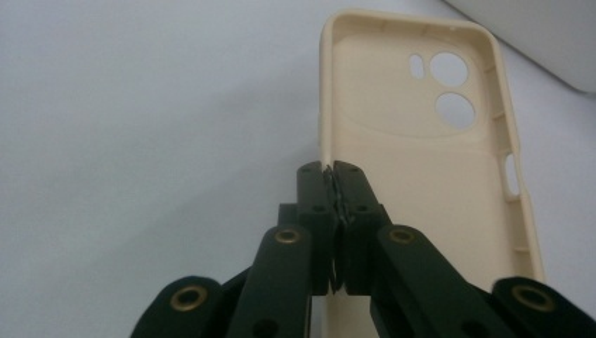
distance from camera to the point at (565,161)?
209 mm
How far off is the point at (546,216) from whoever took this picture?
183 mm
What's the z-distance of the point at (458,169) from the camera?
109 mm
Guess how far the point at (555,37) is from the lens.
238 mm
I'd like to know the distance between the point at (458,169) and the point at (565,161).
162 mm
